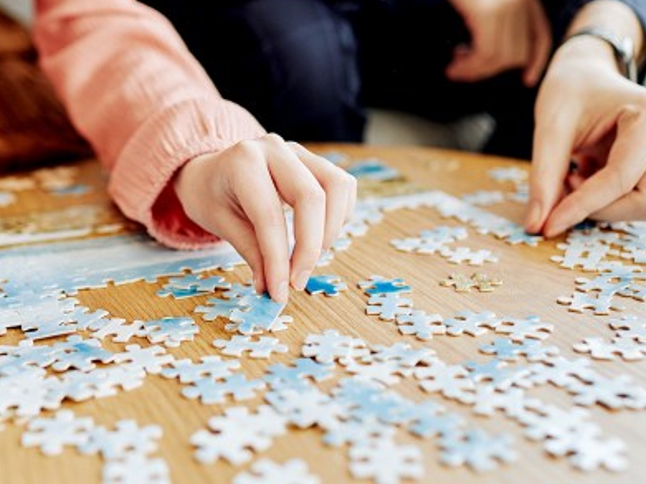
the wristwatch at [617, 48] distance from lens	0.972 meters
